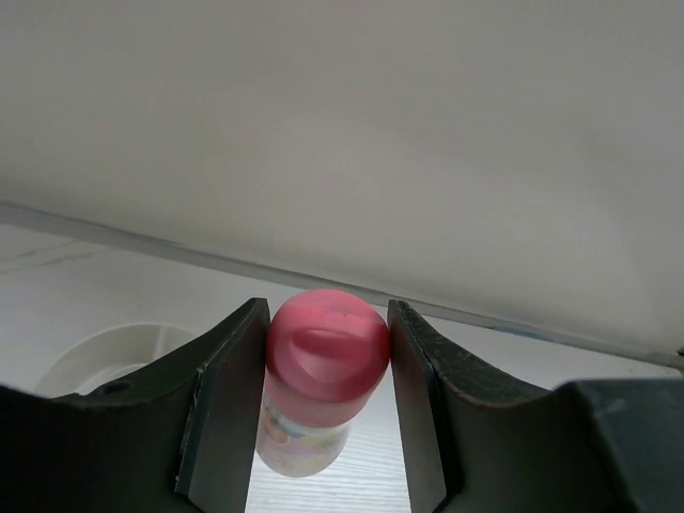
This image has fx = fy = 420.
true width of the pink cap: 3.9 cm.
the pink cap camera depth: 13.1 cm.
